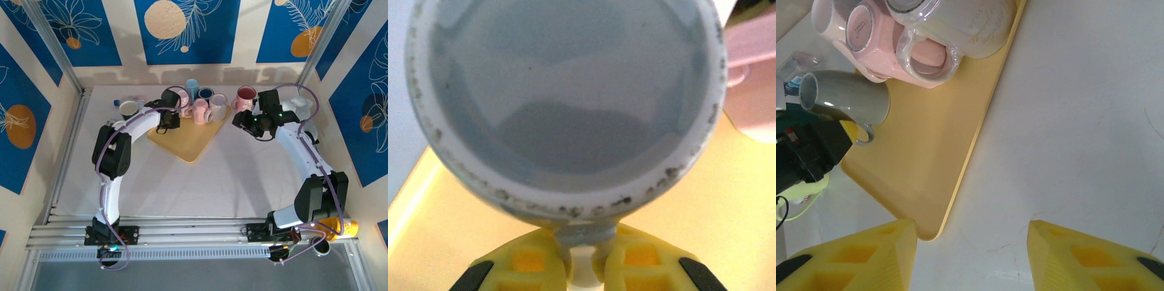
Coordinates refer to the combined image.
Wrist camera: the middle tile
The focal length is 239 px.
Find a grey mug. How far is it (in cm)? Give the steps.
Position in the image: (570, 103)
Edge pixels: (419, 123), (716, 123)
Span in pixels = 716 − 419 = 297 px
True span ≈ 6.3 cm
Distance = focal length × true span ÷ span in pixels = 239 × 6.3 ÷ 297 = 5.1 cm
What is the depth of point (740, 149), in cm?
15.0
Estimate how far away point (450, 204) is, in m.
0.135
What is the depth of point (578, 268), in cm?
5.9
